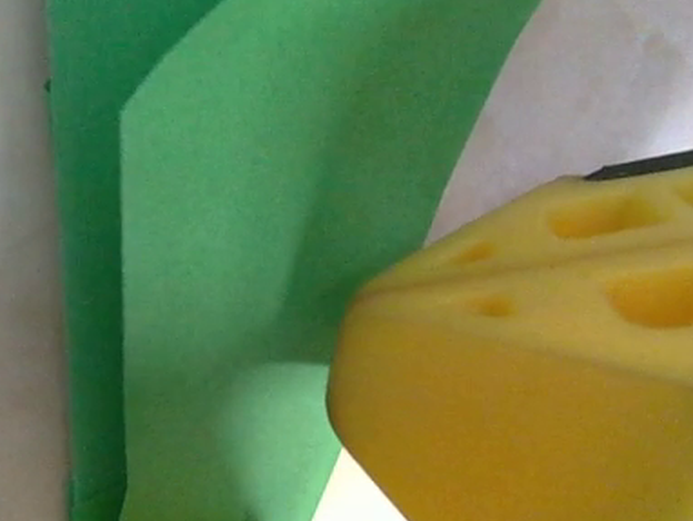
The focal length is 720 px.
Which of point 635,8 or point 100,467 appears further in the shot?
point 635,8

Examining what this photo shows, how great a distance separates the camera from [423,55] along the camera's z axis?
9.0 centimetres

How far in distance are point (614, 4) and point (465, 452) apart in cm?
9.6

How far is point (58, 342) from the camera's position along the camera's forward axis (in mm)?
64

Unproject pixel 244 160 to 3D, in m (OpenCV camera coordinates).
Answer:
(-0.011, -0.010, 0.074)

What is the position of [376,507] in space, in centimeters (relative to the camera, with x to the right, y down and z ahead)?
(0.5, 3.9, 11.1)

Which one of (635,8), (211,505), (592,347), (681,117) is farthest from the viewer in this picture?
(681,117)

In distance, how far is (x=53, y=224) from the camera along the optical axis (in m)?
0.06

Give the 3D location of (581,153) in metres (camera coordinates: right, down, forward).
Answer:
(0.041, -0.018, 0.133)

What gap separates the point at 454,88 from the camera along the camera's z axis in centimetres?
9.6

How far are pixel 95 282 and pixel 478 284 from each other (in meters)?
0.04

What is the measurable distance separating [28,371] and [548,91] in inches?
3.60

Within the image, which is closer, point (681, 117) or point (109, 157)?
point (109, 157)

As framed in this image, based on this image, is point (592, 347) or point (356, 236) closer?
point (592, 347)

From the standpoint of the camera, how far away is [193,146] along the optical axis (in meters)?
0.07

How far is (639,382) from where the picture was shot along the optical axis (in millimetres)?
50

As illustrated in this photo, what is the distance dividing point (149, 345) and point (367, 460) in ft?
0.08

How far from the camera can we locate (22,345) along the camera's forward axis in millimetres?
62

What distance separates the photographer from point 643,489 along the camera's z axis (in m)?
0.05

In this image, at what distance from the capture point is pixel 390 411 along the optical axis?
6.7 cm

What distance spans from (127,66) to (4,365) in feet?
0.10

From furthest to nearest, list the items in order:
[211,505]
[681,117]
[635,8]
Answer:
[681,117], [635,8], [211,505]

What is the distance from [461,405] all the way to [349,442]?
1.5 cm
